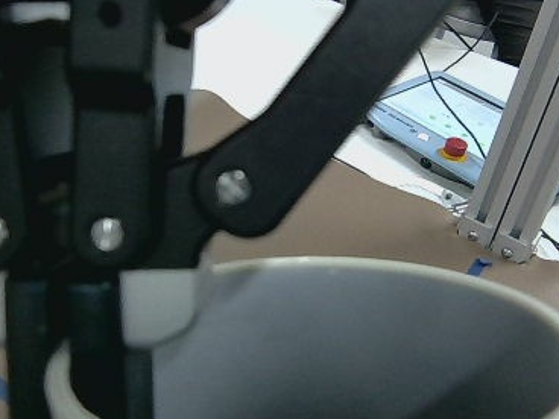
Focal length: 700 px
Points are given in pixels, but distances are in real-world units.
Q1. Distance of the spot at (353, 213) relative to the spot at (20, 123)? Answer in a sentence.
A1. Measured in 3D, the distance from the spot at (20, 123) to the spot at (353, 213) is 568mm.

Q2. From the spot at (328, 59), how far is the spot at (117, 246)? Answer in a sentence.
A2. The distance from the spot at (328, 59) to the spot at (117, 246) is 43mm.

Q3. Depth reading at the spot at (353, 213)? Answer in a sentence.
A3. The z-distance from the camera to the spot at (353, 213) is 664mm.

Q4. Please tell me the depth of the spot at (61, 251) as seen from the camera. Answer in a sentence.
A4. The spot at (61, 251) lies at roughly 115mm from the camera.

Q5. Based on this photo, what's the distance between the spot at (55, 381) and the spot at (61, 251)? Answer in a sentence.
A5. The Euclidean distance from the spot at (55, 381) to the spot at (61, 251) measures 20mm.

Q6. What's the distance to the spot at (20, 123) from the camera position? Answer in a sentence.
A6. The spot at (20, 123) is at a depth of 107mm.

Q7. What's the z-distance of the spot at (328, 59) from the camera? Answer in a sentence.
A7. The spot at (328, 59) appears at a camera distance of 102mm.

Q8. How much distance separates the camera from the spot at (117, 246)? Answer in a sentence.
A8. In camera coordinates, the spot at (117, 246) has a depth of 108mm.

